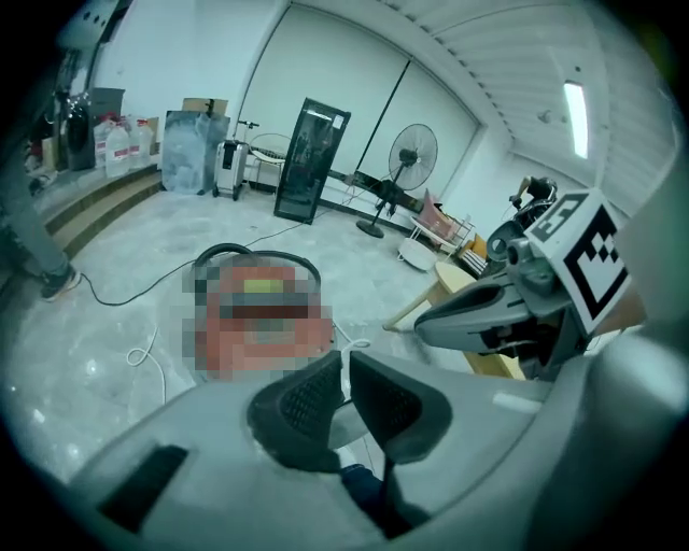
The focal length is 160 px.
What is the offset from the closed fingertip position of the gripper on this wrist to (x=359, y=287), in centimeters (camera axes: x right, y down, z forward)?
(9.4, 6.9, 101.6)

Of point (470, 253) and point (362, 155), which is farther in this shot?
point (470, 253)

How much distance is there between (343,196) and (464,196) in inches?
98.67

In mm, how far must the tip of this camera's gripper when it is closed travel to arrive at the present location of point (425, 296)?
718

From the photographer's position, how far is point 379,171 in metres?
2.350

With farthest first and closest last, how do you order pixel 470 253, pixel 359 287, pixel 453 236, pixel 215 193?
pixel 453 236 → pixel 470 253 → pixel 215 193 → pixel 359 287

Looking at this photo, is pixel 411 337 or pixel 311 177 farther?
pixel 311 177

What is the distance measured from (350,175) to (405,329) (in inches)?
87.87

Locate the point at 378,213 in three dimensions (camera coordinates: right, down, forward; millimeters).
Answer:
(465, -780, 2124)

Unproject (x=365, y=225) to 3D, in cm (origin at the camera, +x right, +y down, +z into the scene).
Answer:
(29.3, -62.9, 220.0)

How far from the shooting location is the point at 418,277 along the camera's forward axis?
5.431ft

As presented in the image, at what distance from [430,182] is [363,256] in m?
2.361

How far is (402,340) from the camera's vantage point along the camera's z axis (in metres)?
0.892

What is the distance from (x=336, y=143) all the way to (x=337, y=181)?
3.465 feet

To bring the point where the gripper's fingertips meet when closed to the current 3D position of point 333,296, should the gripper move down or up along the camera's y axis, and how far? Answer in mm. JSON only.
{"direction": "down", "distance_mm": 103}

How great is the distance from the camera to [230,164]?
1169mm

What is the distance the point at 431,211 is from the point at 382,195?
0.812 metres

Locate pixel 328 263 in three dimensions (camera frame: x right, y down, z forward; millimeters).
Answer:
(-117, -56, 1214)

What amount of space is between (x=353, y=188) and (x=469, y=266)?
246.4cm

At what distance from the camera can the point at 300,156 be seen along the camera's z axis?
1.185 m

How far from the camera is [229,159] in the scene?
114.0 cm

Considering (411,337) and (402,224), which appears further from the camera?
(402,224)

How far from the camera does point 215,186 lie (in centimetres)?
125.9

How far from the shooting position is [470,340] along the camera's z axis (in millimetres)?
108

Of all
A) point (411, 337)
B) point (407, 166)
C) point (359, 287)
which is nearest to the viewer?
point (411, 337)

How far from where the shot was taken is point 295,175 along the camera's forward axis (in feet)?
4.210

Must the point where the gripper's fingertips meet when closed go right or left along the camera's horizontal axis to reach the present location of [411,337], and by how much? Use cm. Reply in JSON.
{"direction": "right", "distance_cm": 41.8}
